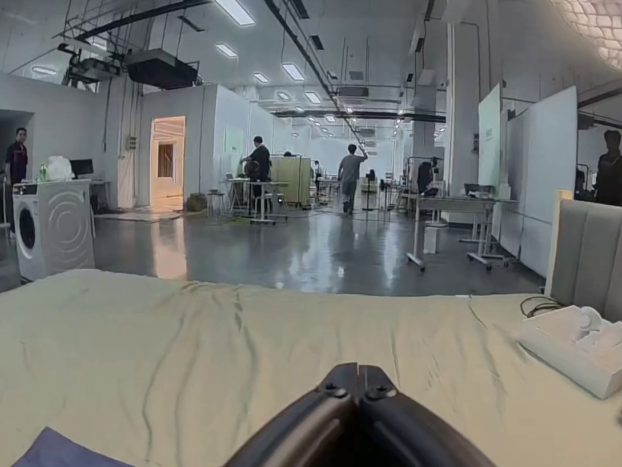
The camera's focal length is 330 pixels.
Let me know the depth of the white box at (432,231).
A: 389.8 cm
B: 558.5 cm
A: 389.8 cm
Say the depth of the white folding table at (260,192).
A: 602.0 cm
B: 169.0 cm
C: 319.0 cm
A: 602.0 cm
